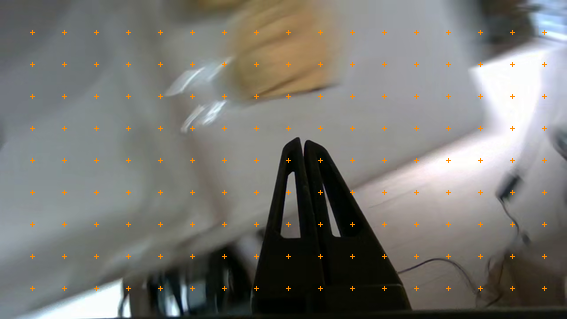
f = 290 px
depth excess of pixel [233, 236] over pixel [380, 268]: 27.7cm
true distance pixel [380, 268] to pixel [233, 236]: 29.8cm
